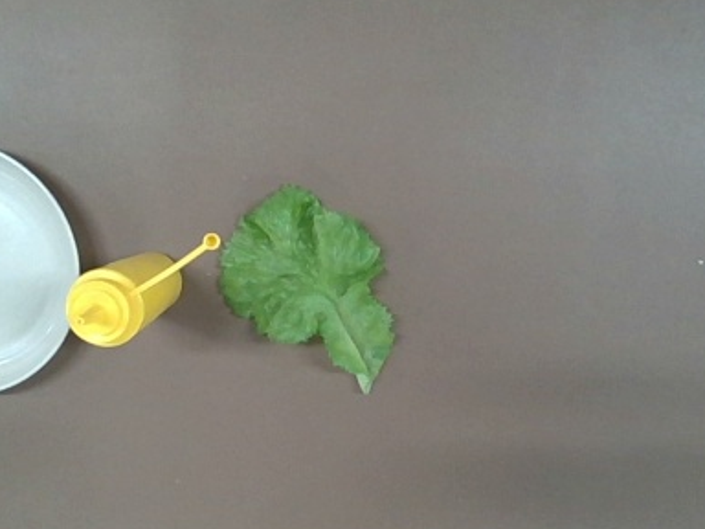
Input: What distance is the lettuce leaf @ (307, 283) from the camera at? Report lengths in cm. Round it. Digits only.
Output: 55
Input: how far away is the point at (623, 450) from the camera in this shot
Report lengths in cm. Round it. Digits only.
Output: 59
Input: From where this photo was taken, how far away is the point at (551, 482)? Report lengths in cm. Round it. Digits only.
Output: 59
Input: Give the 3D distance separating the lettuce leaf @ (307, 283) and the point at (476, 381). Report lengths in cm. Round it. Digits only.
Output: 16
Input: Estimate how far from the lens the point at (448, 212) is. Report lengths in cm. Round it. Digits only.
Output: 56
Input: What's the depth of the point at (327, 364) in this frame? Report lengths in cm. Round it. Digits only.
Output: 57
